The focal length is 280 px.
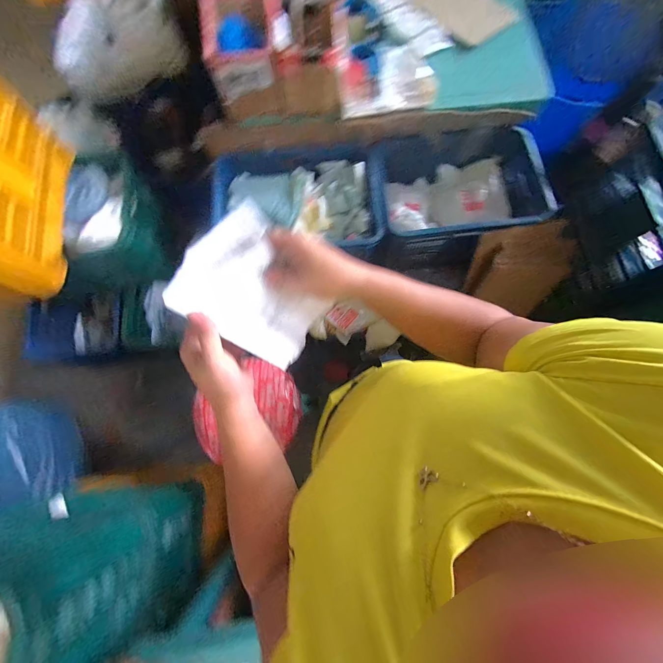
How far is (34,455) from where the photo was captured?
95.0cm

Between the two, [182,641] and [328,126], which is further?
[328,126]

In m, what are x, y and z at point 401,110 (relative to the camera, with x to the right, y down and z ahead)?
(0.209, -0.656, 0.828)

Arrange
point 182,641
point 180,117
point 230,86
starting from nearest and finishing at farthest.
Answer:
point 182,641, point 230,86, point 180,117

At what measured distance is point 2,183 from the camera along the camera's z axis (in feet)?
2.278

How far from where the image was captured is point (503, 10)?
102.9 centimetres

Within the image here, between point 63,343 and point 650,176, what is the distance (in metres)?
2.013

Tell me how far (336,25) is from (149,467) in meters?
1.795

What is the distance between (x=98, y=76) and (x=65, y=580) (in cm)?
205.7

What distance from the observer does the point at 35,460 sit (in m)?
0.945

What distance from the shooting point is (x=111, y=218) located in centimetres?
88.2

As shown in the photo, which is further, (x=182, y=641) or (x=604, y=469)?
(x=182, y=641)

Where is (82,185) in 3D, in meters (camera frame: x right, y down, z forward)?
(-0.843, -0.493, 0.944)

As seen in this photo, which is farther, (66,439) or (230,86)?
(66,439)

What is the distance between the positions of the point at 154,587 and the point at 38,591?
0.295 meters

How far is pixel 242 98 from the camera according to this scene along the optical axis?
0.765 meters

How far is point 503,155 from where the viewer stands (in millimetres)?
1004

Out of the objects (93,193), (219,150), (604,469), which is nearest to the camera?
(604,469)

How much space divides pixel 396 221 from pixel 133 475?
62.06 inches

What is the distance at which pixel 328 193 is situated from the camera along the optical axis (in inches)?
36.27

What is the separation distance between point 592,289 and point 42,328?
1.939 meters

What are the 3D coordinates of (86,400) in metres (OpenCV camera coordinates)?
(-1.155, 0.326, 1.317)

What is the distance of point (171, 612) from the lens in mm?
666
